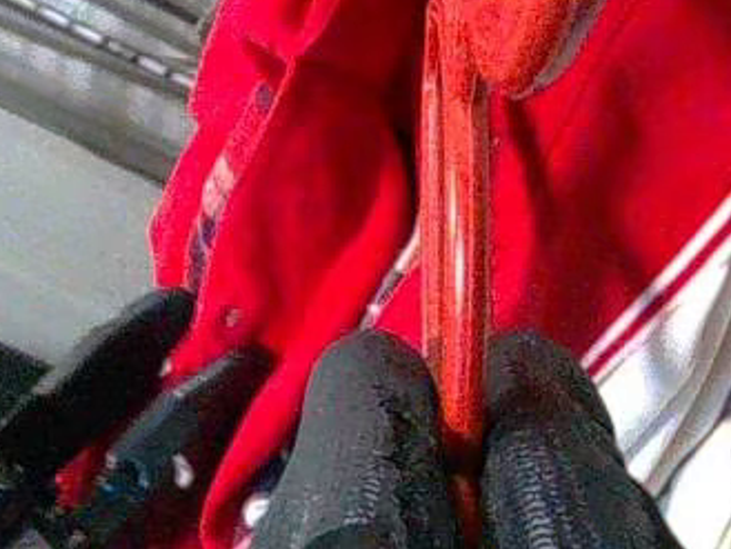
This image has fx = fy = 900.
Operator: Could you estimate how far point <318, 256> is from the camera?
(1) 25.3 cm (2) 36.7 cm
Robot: 1
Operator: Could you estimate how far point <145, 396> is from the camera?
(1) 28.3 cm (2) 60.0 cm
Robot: 1
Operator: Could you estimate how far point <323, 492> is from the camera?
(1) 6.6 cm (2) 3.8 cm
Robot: 1
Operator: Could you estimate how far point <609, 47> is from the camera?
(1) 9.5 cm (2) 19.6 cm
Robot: 2
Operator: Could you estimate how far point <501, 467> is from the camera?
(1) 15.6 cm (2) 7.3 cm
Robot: 2
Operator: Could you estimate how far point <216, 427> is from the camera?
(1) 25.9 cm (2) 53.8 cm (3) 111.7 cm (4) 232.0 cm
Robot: 1
